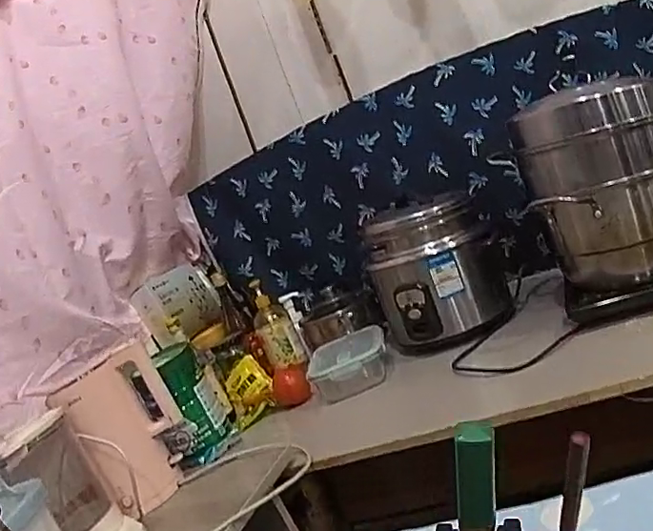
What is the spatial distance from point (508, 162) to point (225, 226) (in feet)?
2.349

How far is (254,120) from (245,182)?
0.610 ft

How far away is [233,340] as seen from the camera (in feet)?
4.094

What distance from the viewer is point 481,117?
1216 millimetres

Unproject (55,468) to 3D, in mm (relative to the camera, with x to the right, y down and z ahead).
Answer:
(-402, 257, 751)

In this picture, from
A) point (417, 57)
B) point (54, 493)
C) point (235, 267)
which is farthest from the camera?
point (235, 267)

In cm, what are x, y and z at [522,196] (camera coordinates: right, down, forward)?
(41.9, -15.9, 124.2)

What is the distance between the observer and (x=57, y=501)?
74.4 centimetres

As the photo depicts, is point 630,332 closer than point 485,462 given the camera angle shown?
No

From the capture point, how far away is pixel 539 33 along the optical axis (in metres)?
1.131

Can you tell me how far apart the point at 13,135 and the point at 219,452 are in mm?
767

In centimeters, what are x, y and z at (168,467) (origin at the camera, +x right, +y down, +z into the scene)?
(-27.0, 31.0, 90.6)

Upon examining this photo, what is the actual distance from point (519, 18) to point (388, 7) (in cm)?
30.9

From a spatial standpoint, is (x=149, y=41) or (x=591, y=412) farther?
(x=149, y=41)

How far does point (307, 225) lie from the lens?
1443mm

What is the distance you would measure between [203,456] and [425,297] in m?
0.491

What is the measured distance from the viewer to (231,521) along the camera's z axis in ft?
2.274

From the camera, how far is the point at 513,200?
1.249 metres

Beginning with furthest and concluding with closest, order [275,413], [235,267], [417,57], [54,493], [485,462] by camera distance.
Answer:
[235,267], [417,57], [275,413], [54,493], [485,462]

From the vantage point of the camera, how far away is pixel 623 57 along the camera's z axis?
1.079m

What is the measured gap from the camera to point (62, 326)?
1050 mm

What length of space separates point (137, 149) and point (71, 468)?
0.776 metres

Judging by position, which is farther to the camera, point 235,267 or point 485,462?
point 235,267
